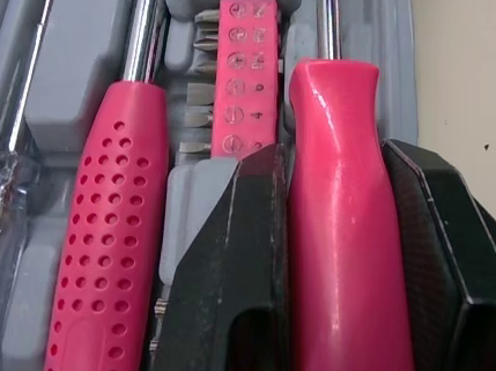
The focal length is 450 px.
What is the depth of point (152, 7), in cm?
12.3
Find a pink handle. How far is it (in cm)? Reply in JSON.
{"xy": [113, 235], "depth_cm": 9.6}
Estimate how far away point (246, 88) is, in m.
0.110
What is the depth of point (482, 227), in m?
0.066
